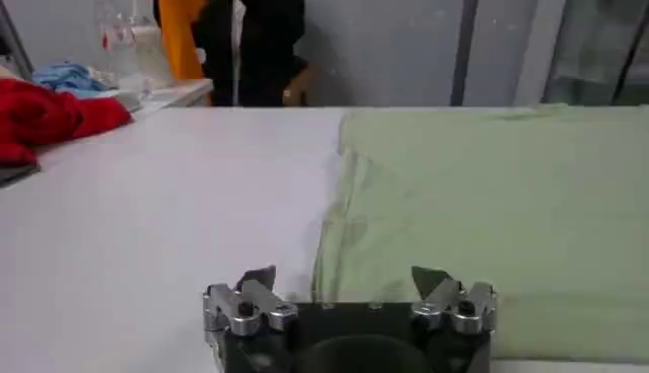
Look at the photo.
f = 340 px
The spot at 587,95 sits 45.2 in from the camera.
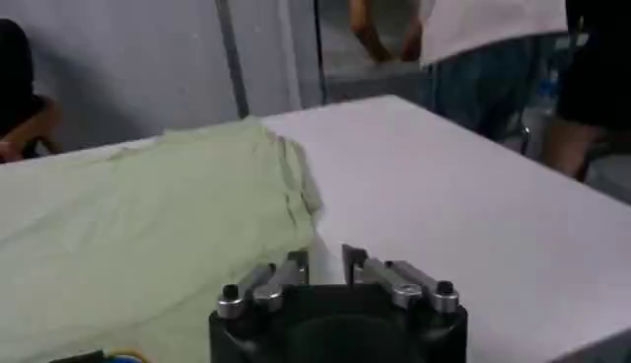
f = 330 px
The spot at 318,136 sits 22.1 in from the camera.
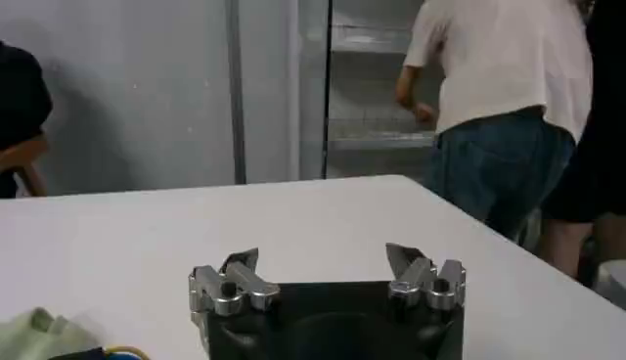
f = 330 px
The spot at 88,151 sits 64.8 in from the camera.
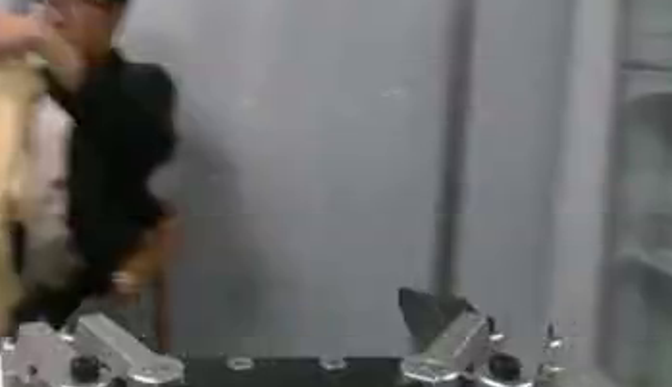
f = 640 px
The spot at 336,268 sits 74.7 in from the camera.
